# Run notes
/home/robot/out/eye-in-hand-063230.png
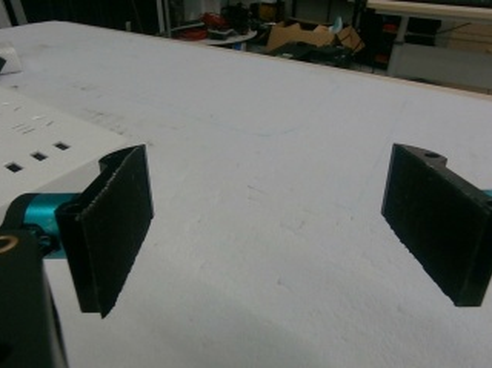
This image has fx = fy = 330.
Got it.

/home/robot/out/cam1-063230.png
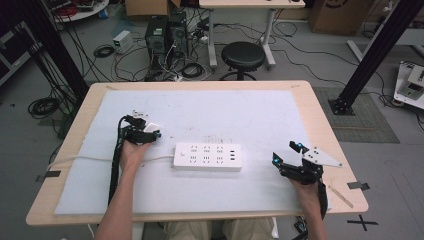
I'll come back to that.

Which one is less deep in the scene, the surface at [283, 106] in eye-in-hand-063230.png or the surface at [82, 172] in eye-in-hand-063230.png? the surface at [82, 172] in eye-in-hand-063230.png
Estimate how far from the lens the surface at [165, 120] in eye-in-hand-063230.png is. 29.1 cm
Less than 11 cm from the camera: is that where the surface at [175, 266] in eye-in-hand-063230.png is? no
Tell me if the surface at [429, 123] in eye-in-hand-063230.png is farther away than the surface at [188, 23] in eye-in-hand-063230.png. no
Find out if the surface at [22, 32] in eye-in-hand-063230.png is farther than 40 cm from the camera yes
